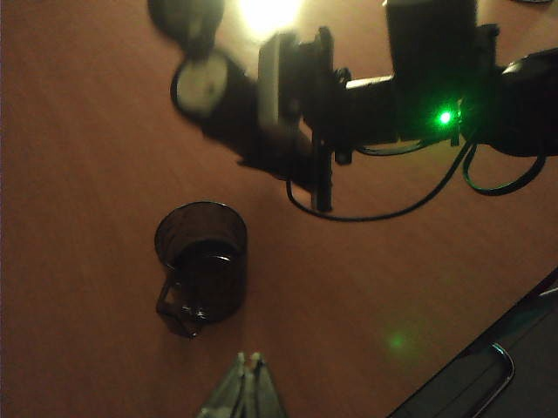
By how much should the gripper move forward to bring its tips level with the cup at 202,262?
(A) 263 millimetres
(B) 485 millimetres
A

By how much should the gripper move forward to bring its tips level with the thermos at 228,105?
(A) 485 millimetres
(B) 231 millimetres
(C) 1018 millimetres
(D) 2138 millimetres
B

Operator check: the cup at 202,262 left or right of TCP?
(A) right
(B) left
B

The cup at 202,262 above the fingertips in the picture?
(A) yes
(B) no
A

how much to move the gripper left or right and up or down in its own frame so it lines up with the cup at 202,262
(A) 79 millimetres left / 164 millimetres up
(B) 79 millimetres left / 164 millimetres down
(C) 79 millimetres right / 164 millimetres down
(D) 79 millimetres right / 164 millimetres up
B

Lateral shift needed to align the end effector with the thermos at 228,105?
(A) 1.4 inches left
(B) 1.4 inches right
A

